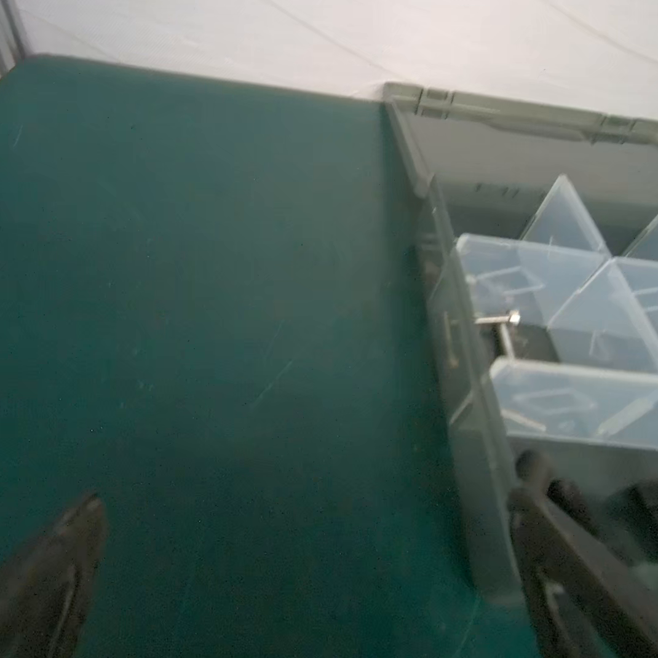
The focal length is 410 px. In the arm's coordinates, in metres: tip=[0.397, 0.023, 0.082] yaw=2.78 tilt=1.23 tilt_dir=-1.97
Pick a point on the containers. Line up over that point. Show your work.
Containers: pixel (585, 309)
Going straight down, the gripper lands at: (280, 590)
Error right in the image ≈ 0.145 m
Error up in the image ≈ 0.103 m
Image right, in the arm's axes = (cos(yaw), sin(yaw)) = (cos(2.78), sin(2.78)) = (-0.935, 0.354)
Image up, in the arm's axes = (-sin(yaw), cos(yaw)) = (-0.354, -0.935)
Move = error right × image right + error up × image up = 0.145 × (-0.935, 0.354) + 0.103 × (-0.354, -0.935) = (-0.172, -0.045) m
Goal = tip + move = (0.397, 0.023) + (-0.172, -0.045) = (0.225, -0.022) m
Length of the move = √((-0.172)² + (-0.045)²) = 0.178 m
Already lined up (within 0.02 m)? 0.178 ≥ 0.02, so no
